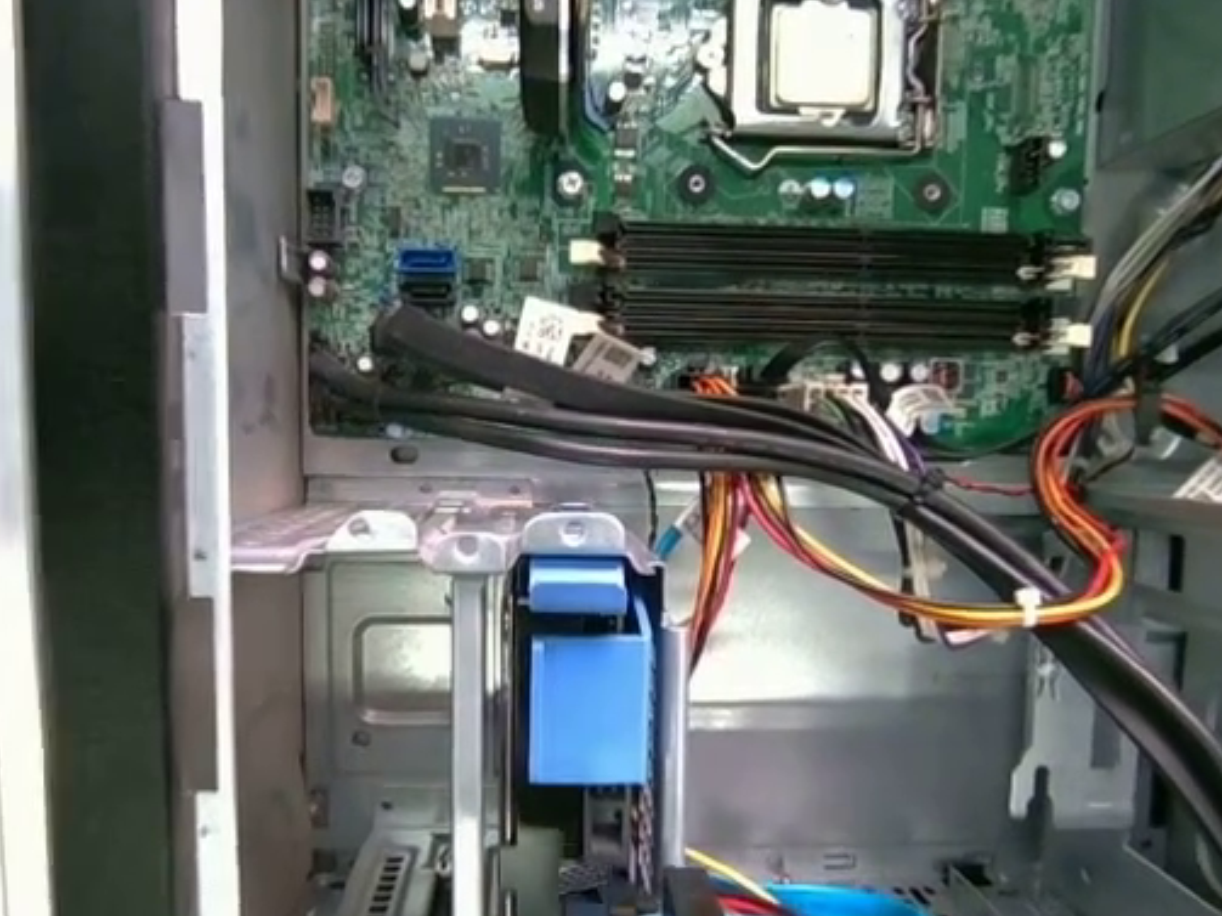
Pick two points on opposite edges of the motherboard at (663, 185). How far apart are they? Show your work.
Physical size ≈ 24.3 cm
Endpoints: (310, 183), (1082, 189)
Apparent size = sqrt((1082 - 310)^2 + (189 - 183)^2) = 772 px
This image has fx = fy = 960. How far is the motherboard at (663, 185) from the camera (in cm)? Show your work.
Distance from the camera = focal length * physical size / apparent size = 960 * 24.3 / 772 = 30.2 cm
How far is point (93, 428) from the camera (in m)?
0.143
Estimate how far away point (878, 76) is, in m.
0.294
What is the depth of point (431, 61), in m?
0.290
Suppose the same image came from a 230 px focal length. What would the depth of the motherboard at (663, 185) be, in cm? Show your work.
Distance from the camera = focal length * physical size / apparent size = 230 * 24.3 / 772 = 7.2 cm
